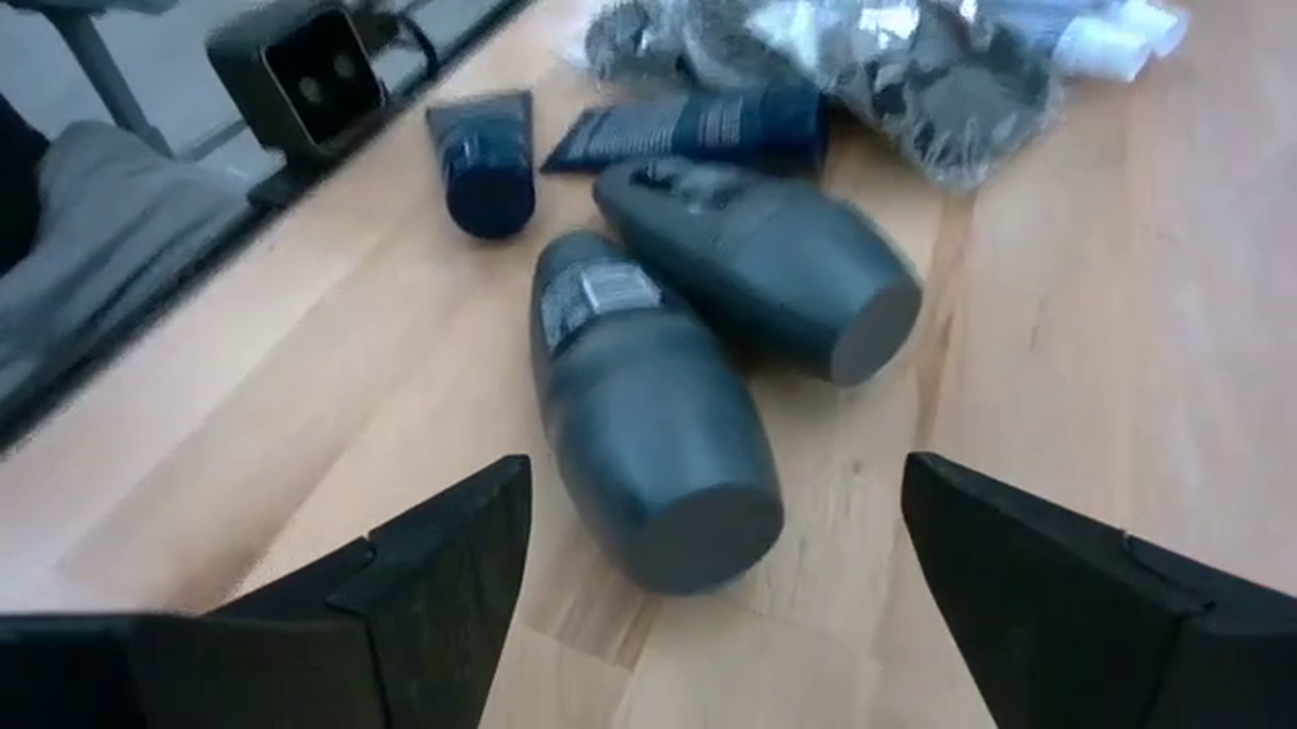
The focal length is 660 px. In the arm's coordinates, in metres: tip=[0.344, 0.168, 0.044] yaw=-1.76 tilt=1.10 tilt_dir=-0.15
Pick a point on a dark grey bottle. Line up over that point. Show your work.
Dark grey bottle: pixel (655, 432)
Going straight down, the gripper lands at: (716, 522)
Offset right in the image ≈ -0.011 m
Offset up in the image ≈ 0.015 m
Image right, in the arm's axes = (cos(yaw), sin(yaw)) = (cos(-1.76), sin(-1.76)) = (-0.188, -0.982)
Image up, in the arm's axes = (-sin(yaw), cos(yaw)) = (0.982, -0.188)
Move = offset right × image right + offset up × image up = -0.011 × (-0.188, -0.982) + 0.015 × (0.982, -0.188) = (0.017, 0.008) m
Target = tip + move = (0.344, 0.168) + (0.017, 0.008) = (0.361, 0.176) m
Distance to move = √(0.017² + 0.008²) = 0.019 m
Already lined up (within 0.02 m)? 0.019 < 0.02, so yes
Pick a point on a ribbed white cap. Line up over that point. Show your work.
Ribbed white cap: pixel (1101, 51)
Going straight down, the gripper lands at: (716, 522)
Offset right in the image ≈ 0.159 m
Offset up in the image ≈ 0.196 m
Image right, in the arm's axes = (cos(yaw), sin(yaw)) = (cos(-1.76), sin(-1.76)) = (-0.188, -0.982)
Image up, in the arm's axes = (-sin(yaw), cos(yaw)) = (0.982, -0.188)
Move = offset right × image right + offset up × image up = 0.159 × (-0.188, -0.982) + 0.196 × (0.982, -0.188) = (0.163, -0.193) m
Target = tip + move = (0.344, 0.168) + (0.163, -0.193) = (0.507, -0.025) m
Distance to move = √(0.163² + (-0.193)²) = 0.253 m
Already lined up (within 0.02 m)? 0.253 ≥ 0.02, so no
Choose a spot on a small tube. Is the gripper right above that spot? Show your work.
Small tube: pixel (479, 128)
Going straight down, the gripper lands at: (716, 522)
Offset right in the image ≈ -0.072 m
Offset up in the image ≈ 0.152 m
Image right, in the arm's axes = (cos(yaw), sin(yaw)) = (cos(-1.76), sin(-1.76)) = (-0.188, -0.982)
Image up, in the arm's axes = (-sin(yaw), cos(yaw)) = (0.982, -0.188)
Move = offset right × image right + offset up × image up = -0.072 × (-0.188, -0.982) + 0.152 × (0.982, -0.188) = (0.163, 0.042) m
Target = tip + move = (0.344, 0.168) + (0.163, 0.042) = (0.507, 0.210) m
Distance to move = √(0.163² + 0.042²) = 0.168 m
Lined up (within 0.02 m)? 0.168 ≥ 0.02, so no
